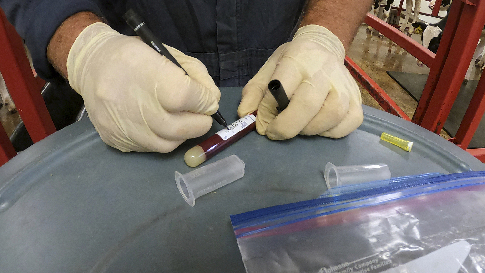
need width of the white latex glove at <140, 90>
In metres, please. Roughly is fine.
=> around 0.09 metres
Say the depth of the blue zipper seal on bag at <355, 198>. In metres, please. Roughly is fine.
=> around 0.24 metres
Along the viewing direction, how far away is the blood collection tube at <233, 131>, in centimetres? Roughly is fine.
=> around 30 centimetres
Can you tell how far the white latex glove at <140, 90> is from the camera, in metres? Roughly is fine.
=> around 0.28 metres
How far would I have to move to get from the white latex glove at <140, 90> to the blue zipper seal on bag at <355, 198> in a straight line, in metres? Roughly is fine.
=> around 0.17 metres
